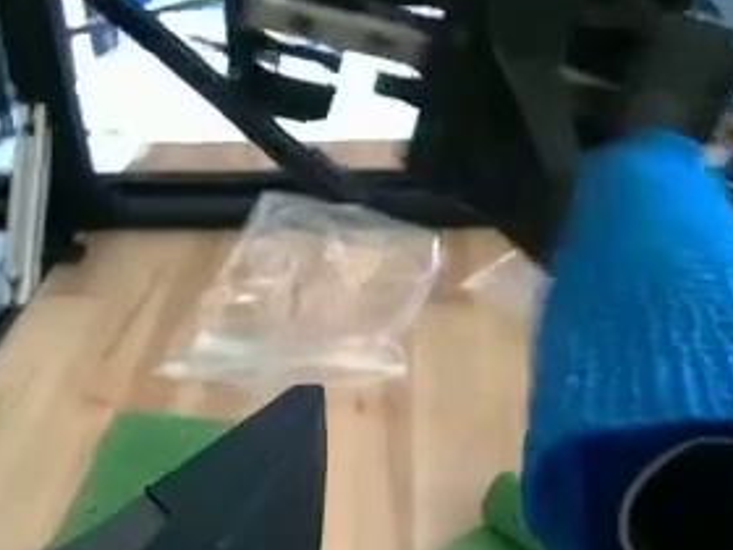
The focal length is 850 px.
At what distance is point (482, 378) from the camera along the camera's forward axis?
51.5 cm

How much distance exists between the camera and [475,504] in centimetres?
43.0

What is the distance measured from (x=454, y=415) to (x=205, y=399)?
0.488 ft

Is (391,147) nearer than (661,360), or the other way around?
(661,360)

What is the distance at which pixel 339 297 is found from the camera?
0.562 metres

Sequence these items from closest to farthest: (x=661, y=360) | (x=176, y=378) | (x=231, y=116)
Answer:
(x=661, y=360), (x=176, y=378), (x=231, y=116)

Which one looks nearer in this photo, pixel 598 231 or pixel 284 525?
pixel 284 525

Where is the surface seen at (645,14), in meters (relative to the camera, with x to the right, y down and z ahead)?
(0.065, -0.060, 0.192)

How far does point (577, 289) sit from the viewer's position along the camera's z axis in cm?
10.2

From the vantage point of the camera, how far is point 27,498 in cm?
44.6

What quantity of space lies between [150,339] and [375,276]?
15.5cm

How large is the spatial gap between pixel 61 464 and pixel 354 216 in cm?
25.5

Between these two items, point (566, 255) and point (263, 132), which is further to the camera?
point (263, 132)

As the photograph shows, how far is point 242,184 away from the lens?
72.2cm

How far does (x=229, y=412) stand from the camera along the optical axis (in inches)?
19.59

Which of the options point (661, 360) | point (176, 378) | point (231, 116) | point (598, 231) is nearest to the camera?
point (661, 360)

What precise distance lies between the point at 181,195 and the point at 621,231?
25.03 inches

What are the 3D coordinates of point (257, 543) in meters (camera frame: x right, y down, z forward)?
(-0.009, 0.024, 0.075)

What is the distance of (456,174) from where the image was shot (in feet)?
0.641

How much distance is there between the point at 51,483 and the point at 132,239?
26.8 cm

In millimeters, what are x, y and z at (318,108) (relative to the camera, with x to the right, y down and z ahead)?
(-13, -45, 231)

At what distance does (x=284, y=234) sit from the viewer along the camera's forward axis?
23.53 inches

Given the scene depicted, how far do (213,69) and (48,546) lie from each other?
0.351 m
